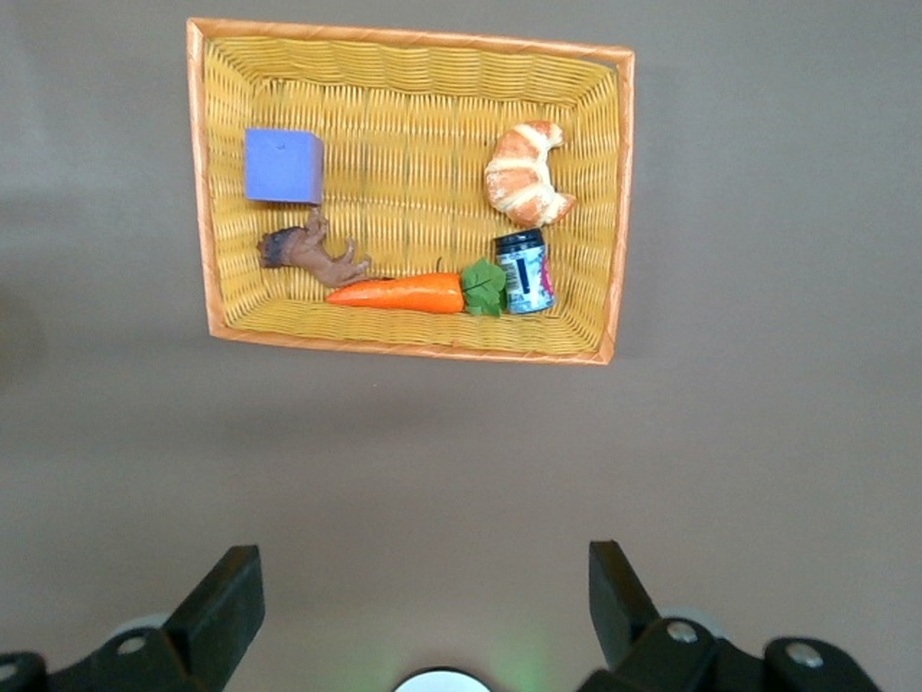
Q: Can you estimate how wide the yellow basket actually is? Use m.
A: Approximately 0.390 m
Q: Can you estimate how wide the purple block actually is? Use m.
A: Approximately 0.067 m
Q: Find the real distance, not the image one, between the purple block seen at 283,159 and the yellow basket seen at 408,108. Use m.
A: Approximately 0.135 m
